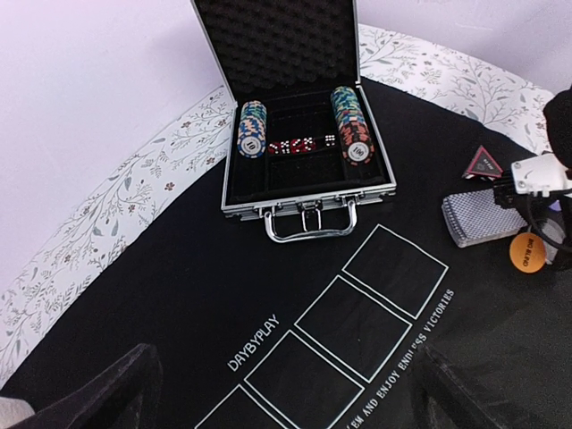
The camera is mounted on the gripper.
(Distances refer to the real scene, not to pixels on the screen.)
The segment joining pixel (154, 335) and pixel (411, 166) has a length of 38.1 centimeters.
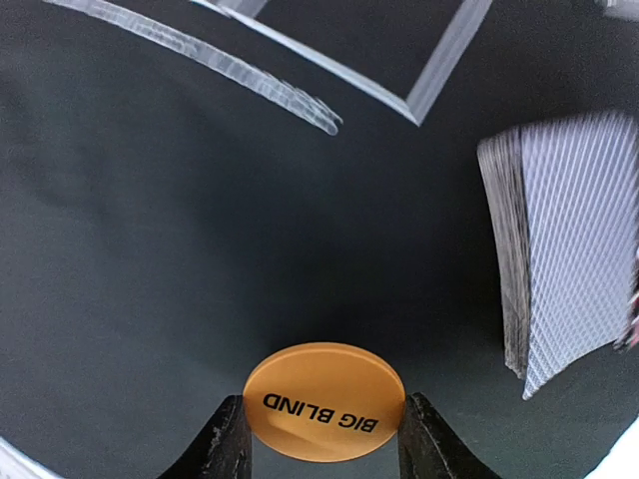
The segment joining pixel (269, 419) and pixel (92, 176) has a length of 10.9 centimeters.
